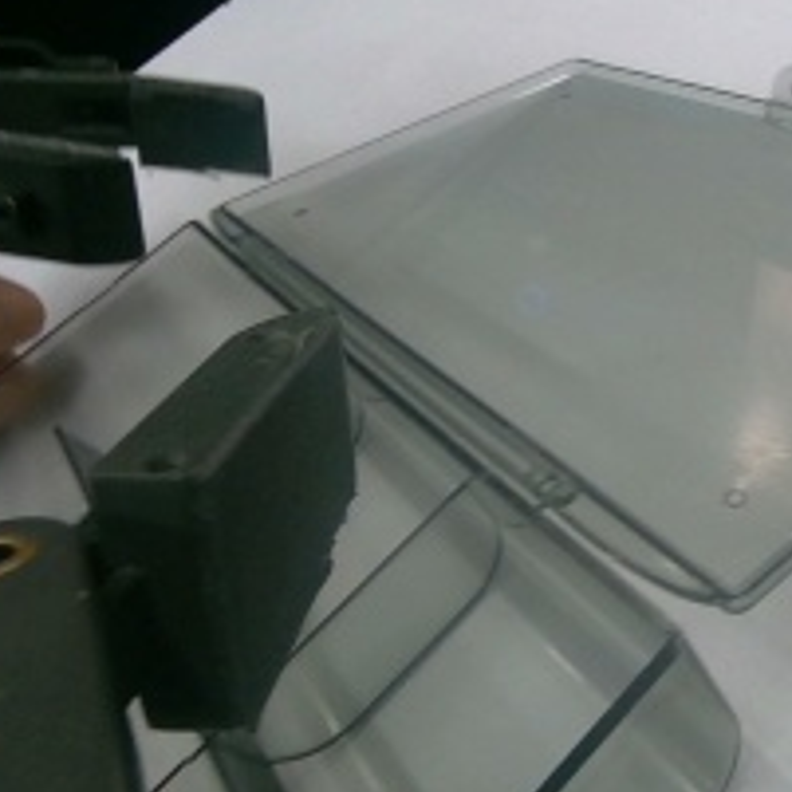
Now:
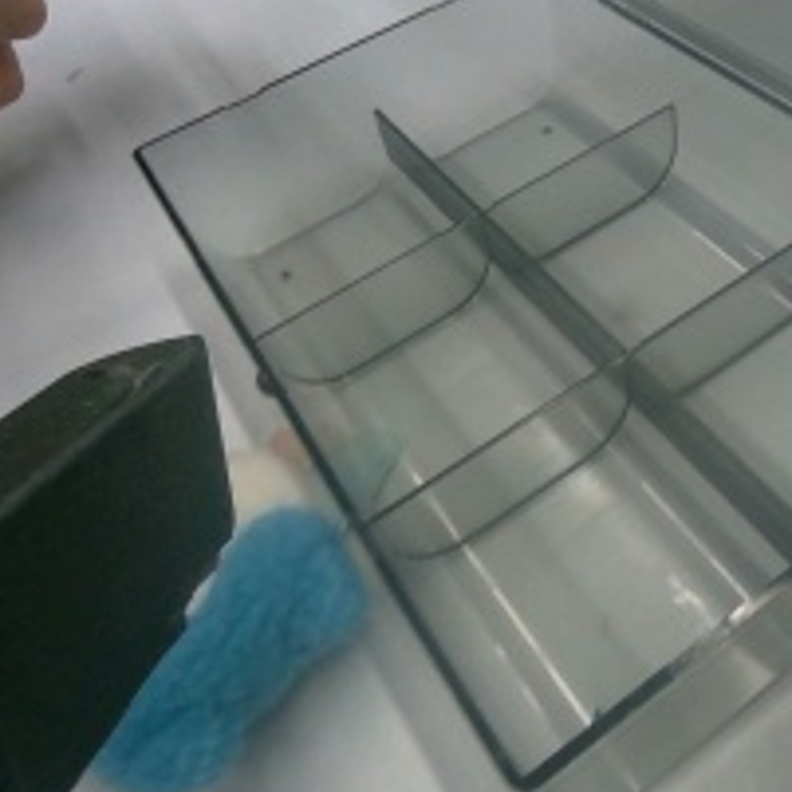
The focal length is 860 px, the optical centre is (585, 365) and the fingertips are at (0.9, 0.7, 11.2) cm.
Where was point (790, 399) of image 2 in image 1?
[465, 719]
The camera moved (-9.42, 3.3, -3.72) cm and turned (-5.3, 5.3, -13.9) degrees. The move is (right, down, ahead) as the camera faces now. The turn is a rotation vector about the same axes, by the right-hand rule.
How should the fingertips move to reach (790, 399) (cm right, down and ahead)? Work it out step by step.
In image 1: (465, 719)
Lens distortion: small
With the camera's turn undone = (465, 719) rotated by (5.3, -5.3, 13.9) degrees = (316, 588)
Disparity in x = 316 - 790 = -474 px
Pixels from centre = 316 - 585 = -269 px
Depth = (focal length * move right - pixels from centre * move ahead) / disparity = (860 * (-9.42) - (-269) * (-3.72)) / (-474) = (-8101.2 - 1000.68) / (-474) = -9101.88 / (-474) = 19.2 cm
Right of the camera = (x - centre x) * depth / focal length = (790 - 585) * 19.2 / 860 = 4.6 cm
Down from the camera = (y - centre y) * depth / focal length = (399 - 365) * 19.2 / 860 = 0.8 cm
From the fingertips = (right, down, depth) - fingertips = (4.6, 0.8, 19.2) - (0.9, 0.7, 11.2) = (3.7, 0.1, 8.0) cm
Between the fingers? no
